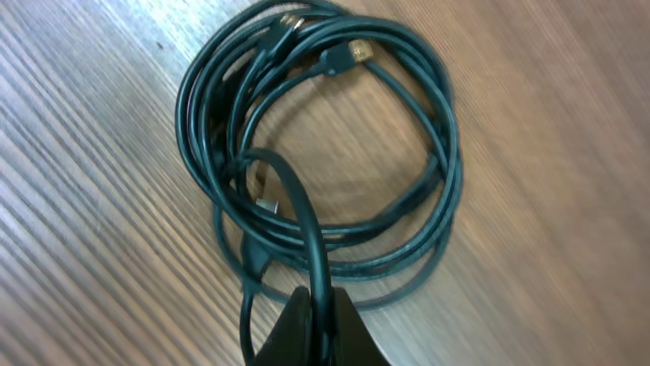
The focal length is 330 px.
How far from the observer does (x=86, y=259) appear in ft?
0.60

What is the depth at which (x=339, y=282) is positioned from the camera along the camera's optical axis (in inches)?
8.02

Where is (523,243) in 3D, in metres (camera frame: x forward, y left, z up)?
(0.222, -0.137, -0.042)

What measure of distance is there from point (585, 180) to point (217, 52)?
256 mm

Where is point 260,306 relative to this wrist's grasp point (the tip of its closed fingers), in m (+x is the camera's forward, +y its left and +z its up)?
(0.103, 0.037, -0.040)

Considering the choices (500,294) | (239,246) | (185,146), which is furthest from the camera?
(500,294)

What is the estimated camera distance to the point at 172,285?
0.19 meters

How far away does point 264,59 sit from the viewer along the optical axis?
6.97 inches

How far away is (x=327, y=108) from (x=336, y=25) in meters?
0.05

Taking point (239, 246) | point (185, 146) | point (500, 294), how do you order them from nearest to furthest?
1. point (185, 146)
2. point (239, 246)
3. point (500, 294)

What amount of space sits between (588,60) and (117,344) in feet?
1.16

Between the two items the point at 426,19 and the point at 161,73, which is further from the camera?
the point at 426,19

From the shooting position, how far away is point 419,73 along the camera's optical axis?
0.20m

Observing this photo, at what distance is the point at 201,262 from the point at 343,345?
0.15 meters

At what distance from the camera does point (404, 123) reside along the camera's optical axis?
8.23 inches

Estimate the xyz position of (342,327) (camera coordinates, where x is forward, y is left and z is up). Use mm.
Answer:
(68, -4, -30)

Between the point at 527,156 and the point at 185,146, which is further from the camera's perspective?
the point at 527,156

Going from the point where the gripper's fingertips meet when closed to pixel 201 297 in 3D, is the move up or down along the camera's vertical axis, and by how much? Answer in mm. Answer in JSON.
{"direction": "down", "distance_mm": 33}

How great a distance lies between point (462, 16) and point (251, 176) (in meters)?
0.17

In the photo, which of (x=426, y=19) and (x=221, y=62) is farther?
(x=426, y=19)

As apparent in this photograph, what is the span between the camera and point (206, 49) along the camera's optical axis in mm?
177

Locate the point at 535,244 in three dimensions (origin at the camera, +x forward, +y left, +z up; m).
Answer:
(0.224, -0.147, -0.043)

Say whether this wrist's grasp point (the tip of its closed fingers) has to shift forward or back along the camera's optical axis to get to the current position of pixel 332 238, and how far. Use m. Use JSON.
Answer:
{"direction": "forward", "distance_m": 0.103}

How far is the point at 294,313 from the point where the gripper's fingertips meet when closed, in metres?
0.02

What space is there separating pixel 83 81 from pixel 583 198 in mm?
327

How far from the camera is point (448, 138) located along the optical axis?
203 mm

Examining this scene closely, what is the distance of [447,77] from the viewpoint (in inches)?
8.10
